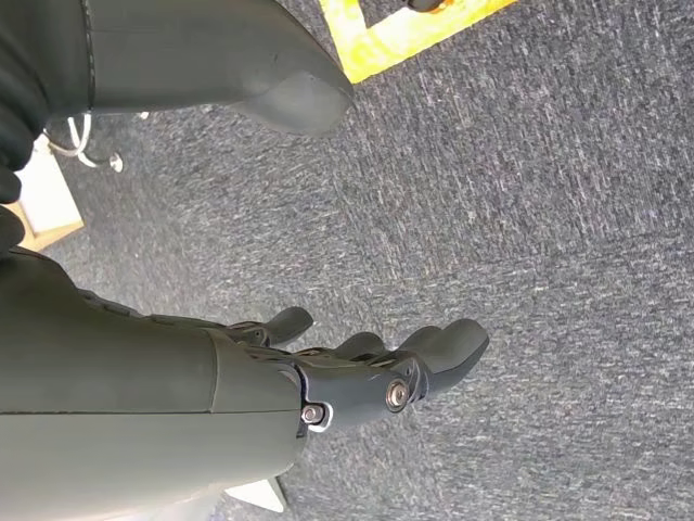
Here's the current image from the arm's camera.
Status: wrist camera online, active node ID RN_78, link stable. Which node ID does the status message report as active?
RN_78

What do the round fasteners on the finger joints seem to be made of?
Metal

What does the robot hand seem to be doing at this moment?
Hovering open, holding nothing

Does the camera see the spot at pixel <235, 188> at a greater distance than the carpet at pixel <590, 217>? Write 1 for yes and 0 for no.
1

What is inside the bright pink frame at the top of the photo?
The frame is yellow, not pink; a dark object is partly visible there

